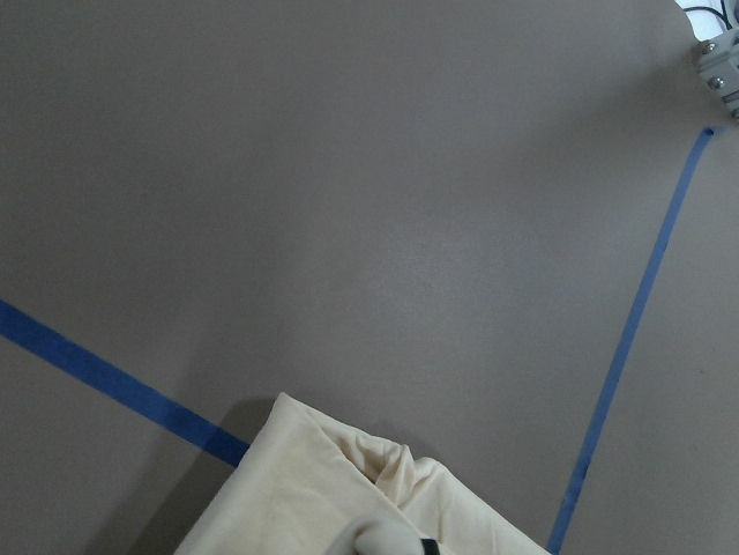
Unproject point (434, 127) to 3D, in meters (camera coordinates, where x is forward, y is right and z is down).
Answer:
(0.279, 0.034, -0.079)

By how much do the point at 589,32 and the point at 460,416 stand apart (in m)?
0.26

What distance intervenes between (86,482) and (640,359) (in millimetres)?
304

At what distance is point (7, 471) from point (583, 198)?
1.022 ft

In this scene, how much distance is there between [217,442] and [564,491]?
0.624ft

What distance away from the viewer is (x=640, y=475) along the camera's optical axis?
1.050 ft

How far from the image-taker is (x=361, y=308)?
249 mm

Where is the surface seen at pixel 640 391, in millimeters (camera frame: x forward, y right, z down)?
(328, 165, 68)

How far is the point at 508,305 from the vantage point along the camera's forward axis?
0.947 feet

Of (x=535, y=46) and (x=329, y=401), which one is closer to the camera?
(x=329, y=401)

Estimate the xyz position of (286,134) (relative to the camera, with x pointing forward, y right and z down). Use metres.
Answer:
(0.242, -0.037, -0.066)

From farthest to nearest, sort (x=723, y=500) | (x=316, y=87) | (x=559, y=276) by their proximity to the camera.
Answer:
1. (x=723, y=500)
2. (x=559, y=276)
3. (x=316, y=87)

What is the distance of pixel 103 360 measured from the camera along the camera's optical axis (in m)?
0.20

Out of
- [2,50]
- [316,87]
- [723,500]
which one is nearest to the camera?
[2,50]

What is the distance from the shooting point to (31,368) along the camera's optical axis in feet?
0.62

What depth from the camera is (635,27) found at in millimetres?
364

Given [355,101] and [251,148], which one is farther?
[355,101]

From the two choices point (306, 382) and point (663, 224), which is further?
point (663, 224)

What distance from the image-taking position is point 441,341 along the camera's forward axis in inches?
10.52

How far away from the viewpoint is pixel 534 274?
0.982 feet

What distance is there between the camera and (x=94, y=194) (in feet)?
0.67

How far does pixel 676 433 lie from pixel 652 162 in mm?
176

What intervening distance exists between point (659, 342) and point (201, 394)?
28.2cm
